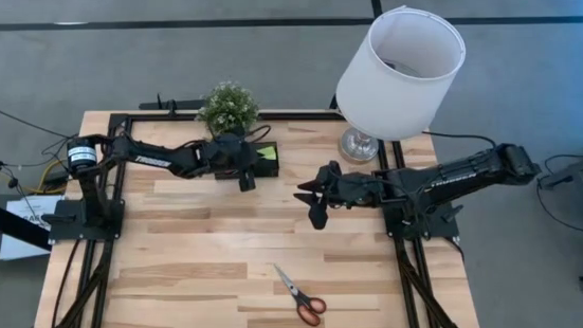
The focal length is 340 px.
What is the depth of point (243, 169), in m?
0.96
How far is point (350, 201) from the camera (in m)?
0.79
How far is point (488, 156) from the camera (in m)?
0.68
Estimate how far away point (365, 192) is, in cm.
69.2
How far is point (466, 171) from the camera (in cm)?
69.2
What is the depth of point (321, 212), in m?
0.78
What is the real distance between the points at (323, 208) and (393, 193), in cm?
15.6
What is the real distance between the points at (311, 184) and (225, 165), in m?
0.23
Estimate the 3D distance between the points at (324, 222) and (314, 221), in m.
0.03
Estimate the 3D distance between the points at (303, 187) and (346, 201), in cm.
13.5
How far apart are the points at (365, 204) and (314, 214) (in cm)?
11.7
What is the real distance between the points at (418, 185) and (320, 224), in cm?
22.9
